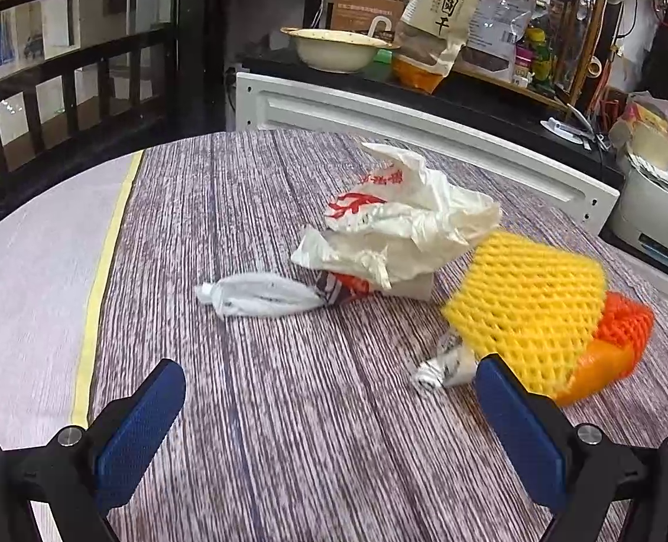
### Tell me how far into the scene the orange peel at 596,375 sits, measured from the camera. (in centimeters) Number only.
16.6

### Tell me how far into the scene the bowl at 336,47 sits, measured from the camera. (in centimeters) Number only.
55.3

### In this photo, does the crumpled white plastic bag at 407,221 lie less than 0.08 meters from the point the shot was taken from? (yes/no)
no

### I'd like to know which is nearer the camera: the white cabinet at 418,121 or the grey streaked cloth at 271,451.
grey streaked cloth

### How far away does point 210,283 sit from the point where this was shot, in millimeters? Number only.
243

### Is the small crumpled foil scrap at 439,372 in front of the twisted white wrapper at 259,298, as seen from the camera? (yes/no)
yes

